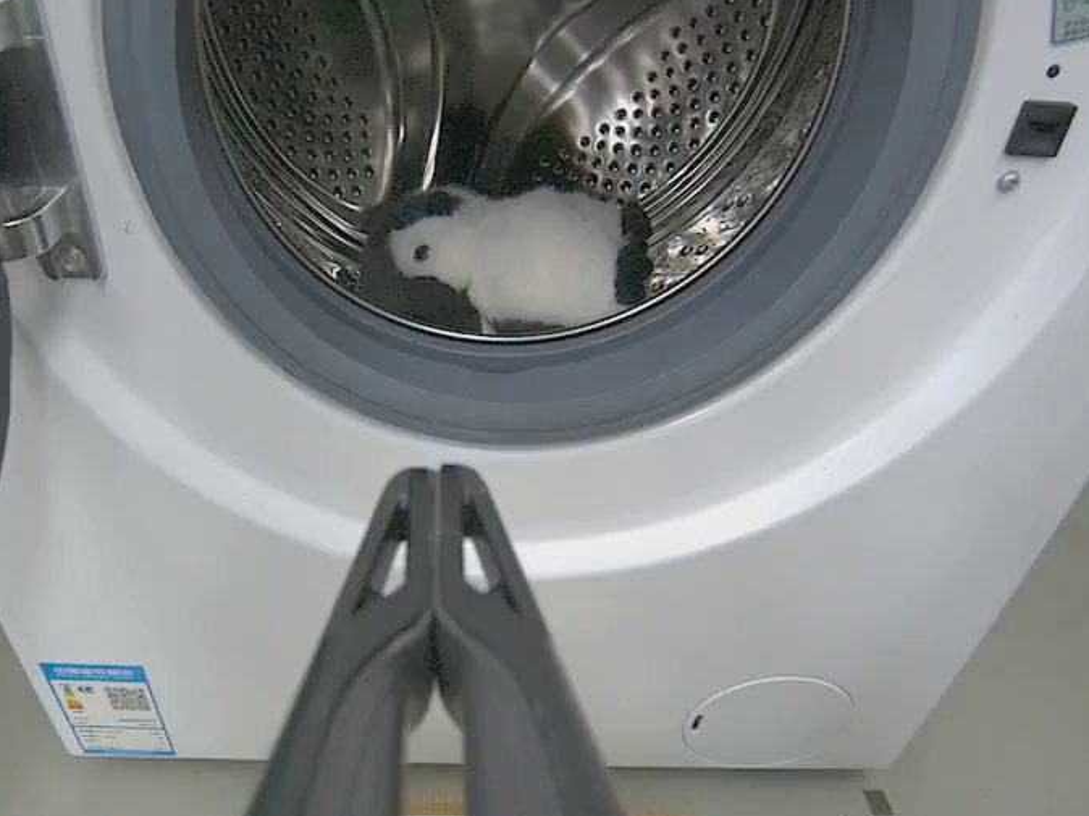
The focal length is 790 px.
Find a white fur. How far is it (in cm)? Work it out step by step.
Position in the image: (522, 249)
Edges: (393, 260), (616, 255)
Apparent span = √((616 - 393)² + (260 - 255)²) = 223 px
Physical span ≈ 16.1 cm
Distance = focal length × physical span / apparent span = 790 × 16.1 / 223 = 57.0 cm
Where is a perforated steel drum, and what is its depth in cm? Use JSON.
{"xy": [501, 39], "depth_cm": 62.1}
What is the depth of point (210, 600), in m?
0.467
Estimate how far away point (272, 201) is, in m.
0.424
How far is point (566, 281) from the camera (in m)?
0.560
